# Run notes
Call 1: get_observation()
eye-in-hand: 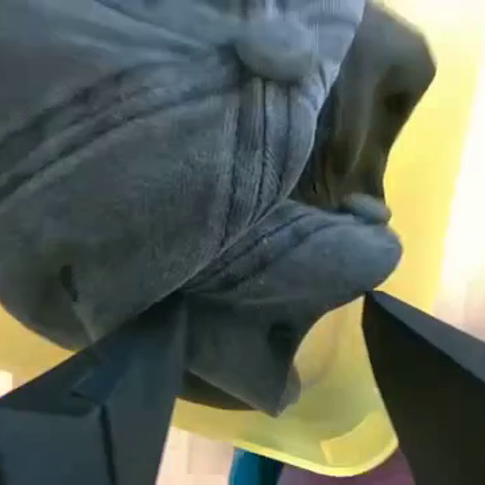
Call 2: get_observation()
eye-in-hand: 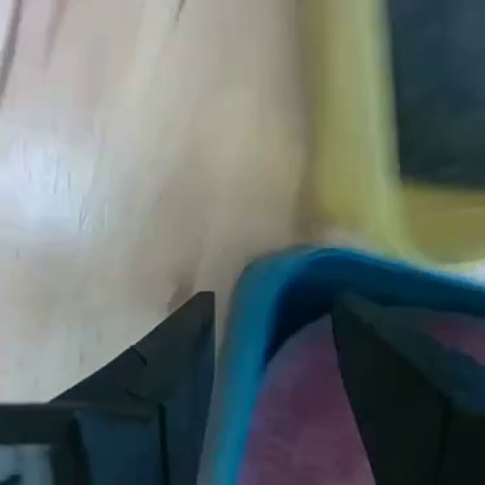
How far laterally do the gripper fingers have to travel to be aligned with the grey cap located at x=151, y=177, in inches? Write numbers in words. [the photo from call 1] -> left by one inch
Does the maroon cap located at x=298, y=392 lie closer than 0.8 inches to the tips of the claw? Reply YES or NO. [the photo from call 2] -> NO
